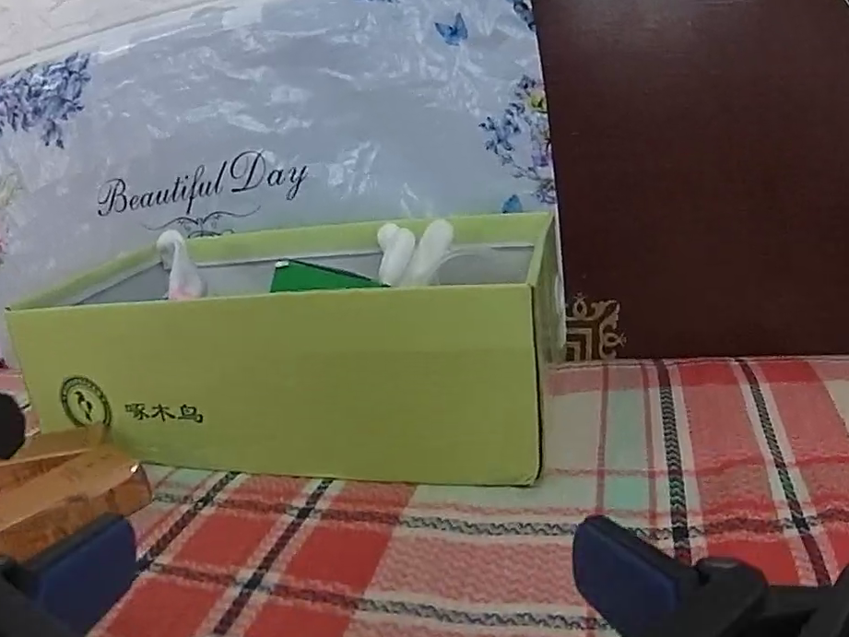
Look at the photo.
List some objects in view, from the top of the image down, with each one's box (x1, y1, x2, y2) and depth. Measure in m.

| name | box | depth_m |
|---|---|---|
| small green box | [7, 213, 560, 485] | 0.277 |
| small green box | [269, 259, 385, 292] | 0.343 |

